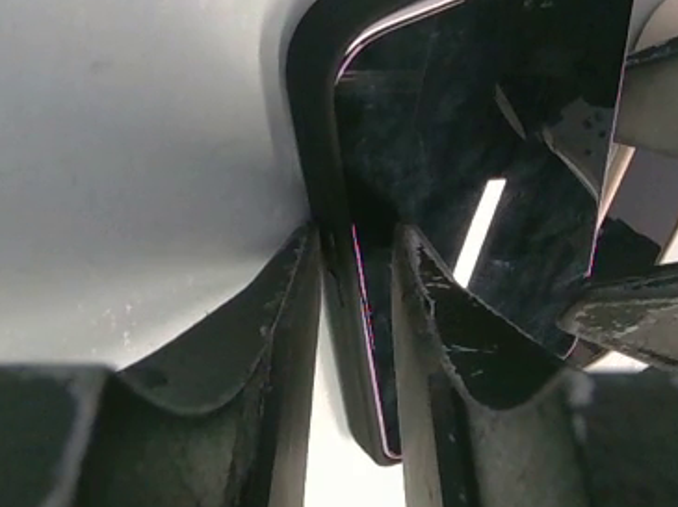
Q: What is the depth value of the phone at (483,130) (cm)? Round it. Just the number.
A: 15
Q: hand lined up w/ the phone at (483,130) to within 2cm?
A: No.
